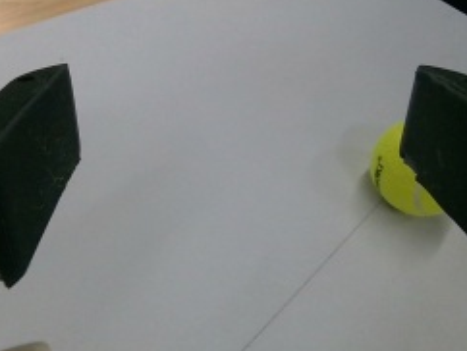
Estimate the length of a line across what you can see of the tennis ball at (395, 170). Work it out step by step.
True size ≈ 5.5 cm
Opposite edges: (380, 137), (415, 215)
Size in pixels = sqrt((415 - 380)^2 + (215 - 137)^2) = 85 px
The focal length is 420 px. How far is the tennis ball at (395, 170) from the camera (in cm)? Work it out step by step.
Depth = focal length * true size / size in pixels = 420 * 5.5 / 85 = 27.2 cm
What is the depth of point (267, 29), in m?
0.426
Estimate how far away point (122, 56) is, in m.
0.357
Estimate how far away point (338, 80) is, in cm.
39.2
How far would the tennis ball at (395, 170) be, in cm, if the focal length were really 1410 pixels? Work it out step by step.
Depth = focal length * true size / size in pixels = 1410 * 5.5 / 85 = 91.2 cm
